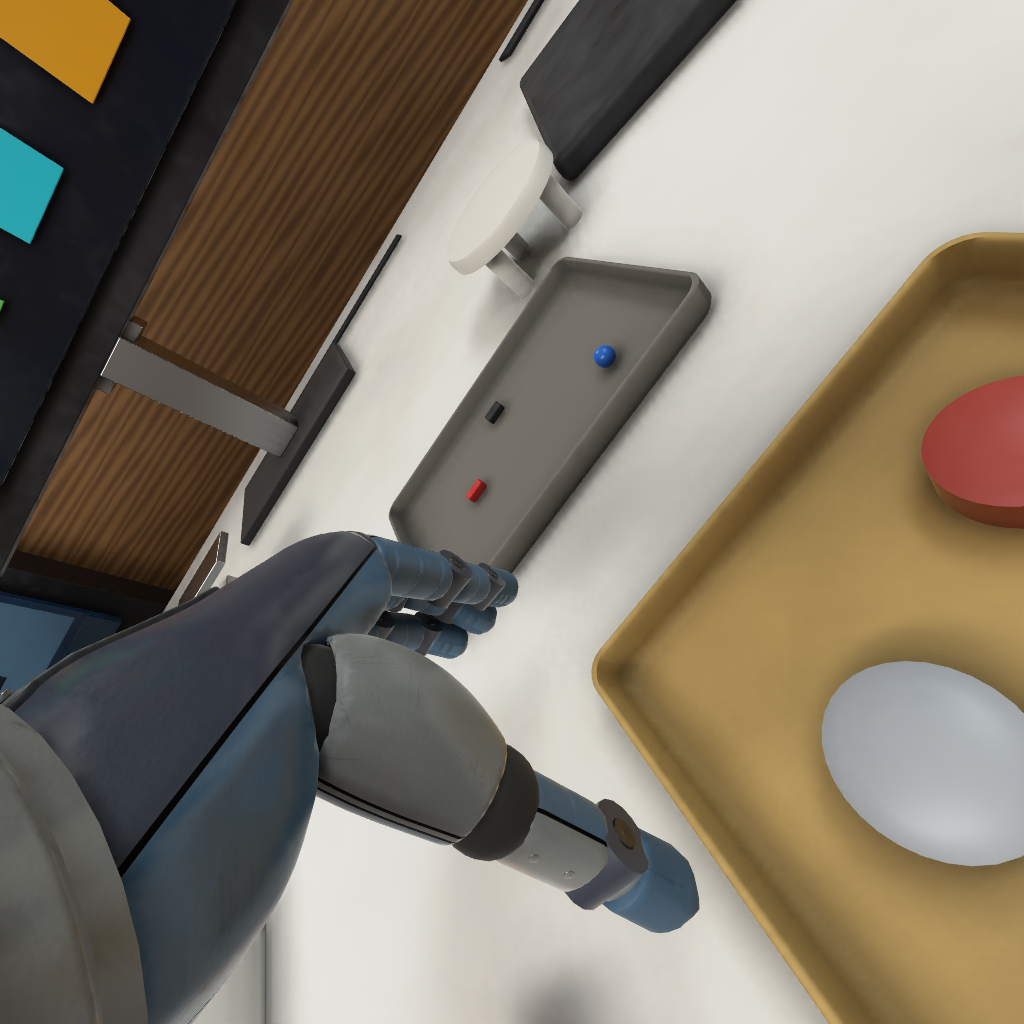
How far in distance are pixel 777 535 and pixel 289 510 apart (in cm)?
60.7

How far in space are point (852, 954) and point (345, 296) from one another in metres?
1.551

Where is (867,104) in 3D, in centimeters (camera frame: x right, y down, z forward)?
(15.6, -17.9, 21.4)

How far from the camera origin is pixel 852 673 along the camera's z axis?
0.136m

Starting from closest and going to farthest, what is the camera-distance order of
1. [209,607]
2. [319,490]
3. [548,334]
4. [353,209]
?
[209,607]
[548,334]
[319,490]
[353,209]

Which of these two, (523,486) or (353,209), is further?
(353,209)

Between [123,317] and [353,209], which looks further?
[353,209]

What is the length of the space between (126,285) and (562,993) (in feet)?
2.471

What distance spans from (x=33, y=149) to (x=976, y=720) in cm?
79.7

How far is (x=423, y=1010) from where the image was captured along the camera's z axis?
196 millimetres

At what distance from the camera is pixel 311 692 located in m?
0.071

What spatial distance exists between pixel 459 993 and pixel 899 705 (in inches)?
7.64

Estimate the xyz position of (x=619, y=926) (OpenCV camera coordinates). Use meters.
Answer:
(0.034, 0.133, 0.156)

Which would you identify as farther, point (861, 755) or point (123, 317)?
point (123, 317)

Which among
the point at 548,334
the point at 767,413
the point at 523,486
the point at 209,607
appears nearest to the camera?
the point at 209,607

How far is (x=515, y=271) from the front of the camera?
36.7 cm

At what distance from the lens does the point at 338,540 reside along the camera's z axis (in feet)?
0.354

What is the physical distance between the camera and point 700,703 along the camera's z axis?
0.532ft

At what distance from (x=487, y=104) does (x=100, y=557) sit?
157.3cm

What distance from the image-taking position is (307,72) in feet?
3.706

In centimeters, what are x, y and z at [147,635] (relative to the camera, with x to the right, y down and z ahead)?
(-4.9, 1.6, 6.5)

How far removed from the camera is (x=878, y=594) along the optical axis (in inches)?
5.45

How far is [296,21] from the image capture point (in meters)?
1.084
